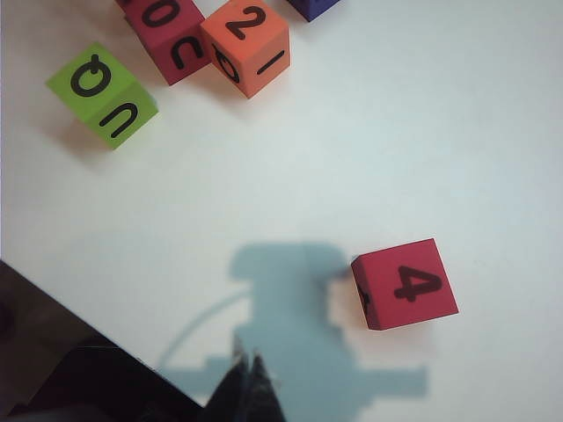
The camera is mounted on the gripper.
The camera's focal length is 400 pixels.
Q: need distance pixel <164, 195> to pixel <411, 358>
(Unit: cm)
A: 23.0 centimeters.
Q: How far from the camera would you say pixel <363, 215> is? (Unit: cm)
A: 32.4 centimeters.
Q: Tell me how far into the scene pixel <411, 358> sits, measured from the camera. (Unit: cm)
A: 29.4 centimeters.
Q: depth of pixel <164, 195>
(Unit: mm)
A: 333 millimeters.
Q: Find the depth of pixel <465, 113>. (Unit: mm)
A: 345 millimeters.
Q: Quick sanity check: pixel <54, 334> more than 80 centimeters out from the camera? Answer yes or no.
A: Yes.
